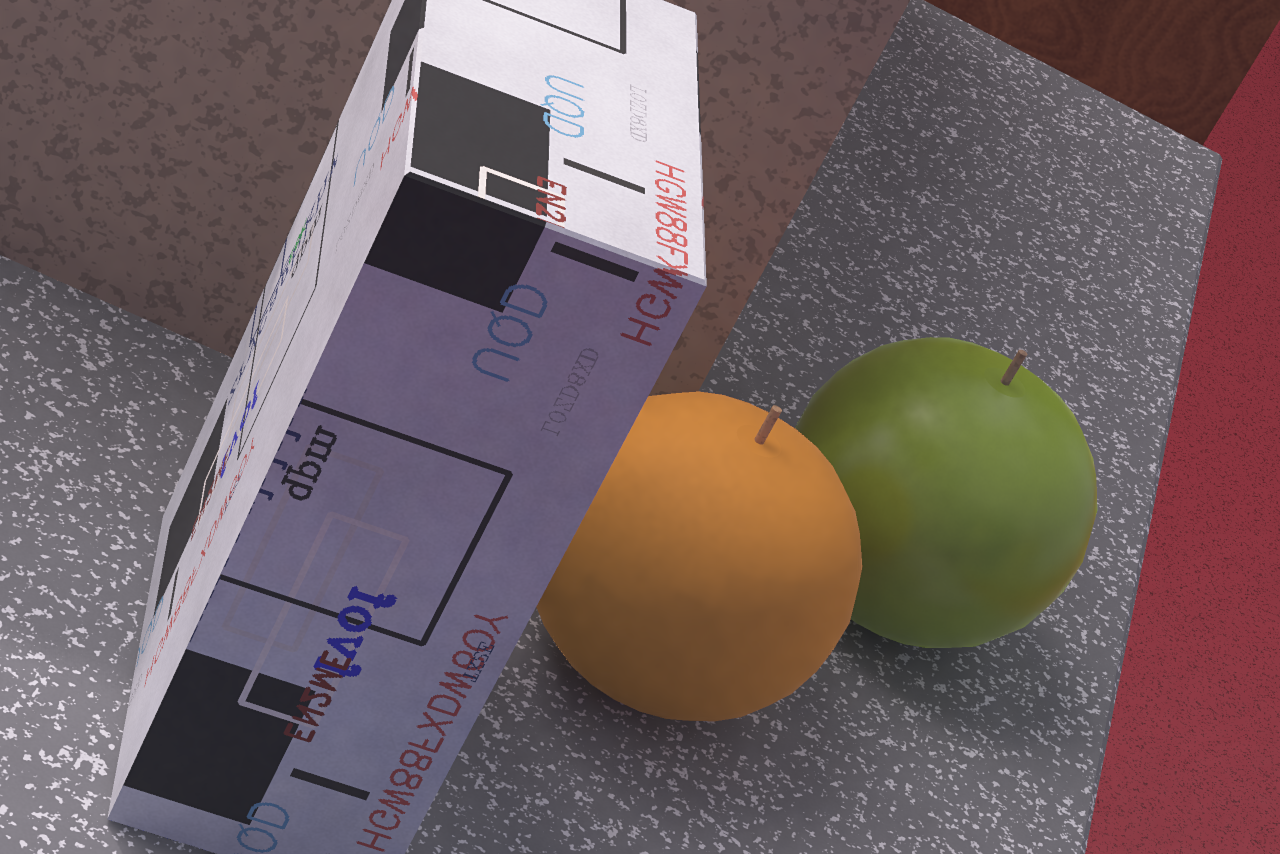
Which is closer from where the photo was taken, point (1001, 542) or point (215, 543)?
point (215, 543)

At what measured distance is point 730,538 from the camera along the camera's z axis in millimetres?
795

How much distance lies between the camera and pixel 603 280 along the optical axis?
0.653 m

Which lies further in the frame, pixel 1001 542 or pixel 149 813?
pixel 1001 542

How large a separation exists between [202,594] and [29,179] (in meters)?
0.195

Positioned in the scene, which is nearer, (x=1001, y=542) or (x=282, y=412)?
(x=282, y=412)

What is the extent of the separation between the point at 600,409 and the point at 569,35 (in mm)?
87

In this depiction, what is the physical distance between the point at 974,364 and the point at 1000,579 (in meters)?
0.057

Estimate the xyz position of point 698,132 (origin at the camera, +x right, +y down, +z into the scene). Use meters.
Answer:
(0.012, -0.060, 0.700)

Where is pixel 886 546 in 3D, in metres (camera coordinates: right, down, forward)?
(0.063, 0.030, 0.866)

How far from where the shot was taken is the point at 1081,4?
137.0 centimetres

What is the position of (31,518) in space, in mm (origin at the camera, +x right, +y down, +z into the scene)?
(-143, 21, 801)

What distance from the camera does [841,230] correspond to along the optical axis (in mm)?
1076

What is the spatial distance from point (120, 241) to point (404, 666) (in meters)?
0.207

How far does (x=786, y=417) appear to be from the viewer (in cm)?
97.5

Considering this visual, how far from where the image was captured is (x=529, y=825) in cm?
78.9

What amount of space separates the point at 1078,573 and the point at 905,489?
13.0cm

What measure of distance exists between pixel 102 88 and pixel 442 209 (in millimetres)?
230

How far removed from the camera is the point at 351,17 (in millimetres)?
829

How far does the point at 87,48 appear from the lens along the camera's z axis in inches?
33.19

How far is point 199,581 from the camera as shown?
720 millimetres
